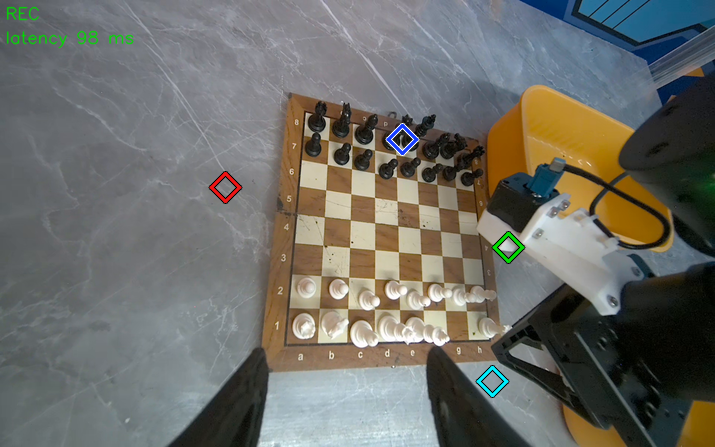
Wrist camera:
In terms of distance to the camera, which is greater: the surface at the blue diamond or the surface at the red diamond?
surface at the blue diamond

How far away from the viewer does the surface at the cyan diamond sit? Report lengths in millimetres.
265

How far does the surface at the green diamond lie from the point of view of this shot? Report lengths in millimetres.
184

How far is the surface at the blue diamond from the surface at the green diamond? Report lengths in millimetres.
155

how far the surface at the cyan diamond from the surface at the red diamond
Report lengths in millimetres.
327

